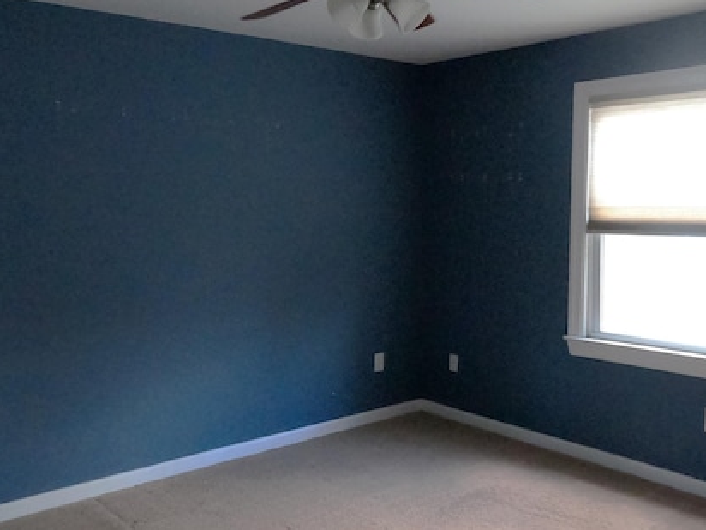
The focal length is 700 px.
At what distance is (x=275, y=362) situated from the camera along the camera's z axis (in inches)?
165

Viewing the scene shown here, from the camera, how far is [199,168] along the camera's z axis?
3.83m

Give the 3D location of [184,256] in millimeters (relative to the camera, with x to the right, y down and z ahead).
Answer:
(-897, -46, 3808)

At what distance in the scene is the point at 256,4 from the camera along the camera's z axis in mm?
3269

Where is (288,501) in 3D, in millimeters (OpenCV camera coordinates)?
(-314, 1167, 3503)

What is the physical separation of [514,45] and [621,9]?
90 centimetres

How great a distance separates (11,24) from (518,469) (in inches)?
132

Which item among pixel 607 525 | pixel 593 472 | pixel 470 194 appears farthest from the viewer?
pixel 470 194

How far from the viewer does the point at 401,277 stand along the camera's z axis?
4.79m

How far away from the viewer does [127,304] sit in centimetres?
364

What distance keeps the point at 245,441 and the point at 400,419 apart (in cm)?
113

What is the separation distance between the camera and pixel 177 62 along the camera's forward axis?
3.71 m

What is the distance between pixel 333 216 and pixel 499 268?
3.58 feet

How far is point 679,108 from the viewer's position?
3405 millimetres

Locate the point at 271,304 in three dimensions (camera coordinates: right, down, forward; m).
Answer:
(-0.47, 0.23, 4.16)

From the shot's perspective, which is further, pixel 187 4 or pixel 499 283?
pixel 499 283

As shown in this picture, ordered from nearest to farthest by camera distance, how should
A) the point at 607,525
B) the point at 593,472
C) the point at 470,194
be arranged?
the point at 607,525 < the point at 593,472 < the point at 470,194

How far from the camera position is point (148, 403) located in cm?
375

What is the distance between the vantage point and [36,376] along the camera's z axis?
340cm

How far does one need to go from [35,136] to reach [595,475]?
10.8 feet

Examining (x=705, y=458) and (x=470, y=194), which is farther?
(x=470, y=194)

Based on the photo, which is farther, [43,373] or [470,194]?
[470,194]

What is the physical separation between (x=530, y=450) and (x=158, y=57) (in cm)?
302
